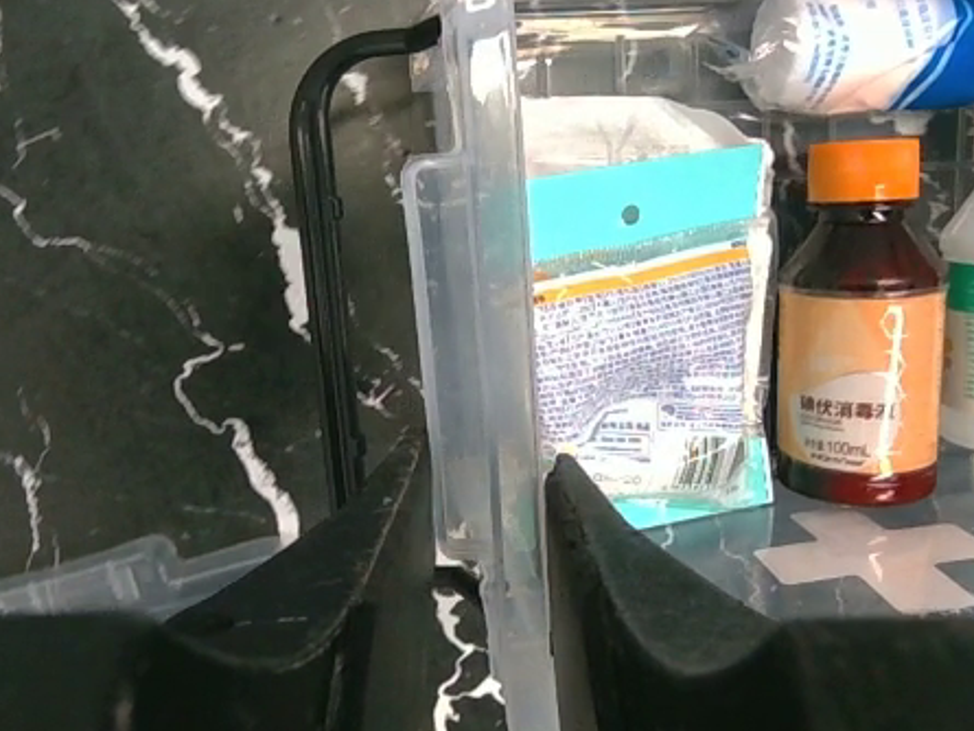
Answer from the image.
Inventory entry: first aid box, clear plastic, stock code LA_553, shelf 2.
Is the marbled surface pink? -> No, it's black and white.
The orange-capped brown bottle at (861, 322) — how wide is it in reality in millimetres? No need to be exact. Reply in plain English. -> A gripper closing on the orange-capped brown bottle at (861, 322) needs an opening of about 43 mm.
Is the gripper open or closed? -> The gripper is partly open, with its fingers on either side of the clear plastic edge.
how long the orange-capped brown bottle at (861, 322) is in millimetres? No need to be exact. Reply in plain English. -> The length of the orange-capped brown bottle at (861, 322) is about 97 mm.
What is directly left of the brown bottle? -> A teal and white packet with printed text is to the left of the brown bottle.
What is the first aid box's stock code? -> The stock code is LA_553.
